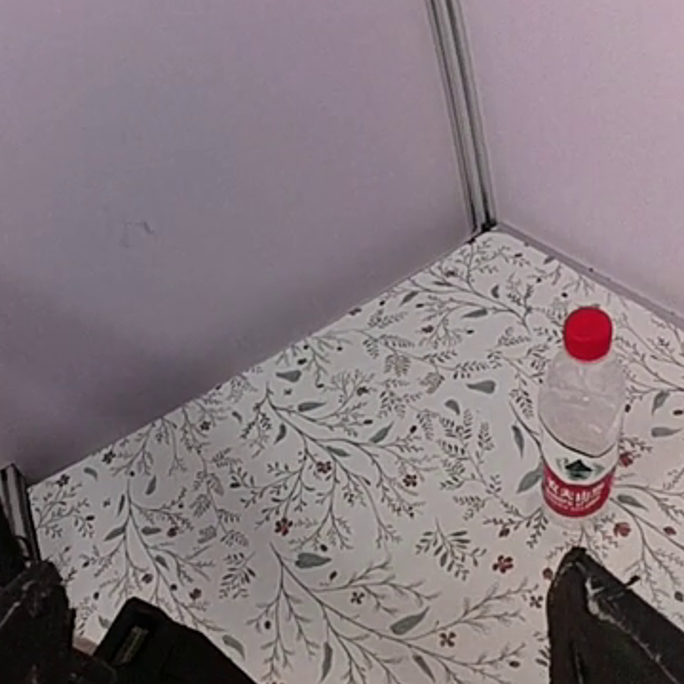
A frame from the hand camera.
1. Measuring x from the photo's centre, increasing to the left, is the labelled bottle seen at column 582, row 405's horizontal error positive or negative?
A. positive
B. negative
B
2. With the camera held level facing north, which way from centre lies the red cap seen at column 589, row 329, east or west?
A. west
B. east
B
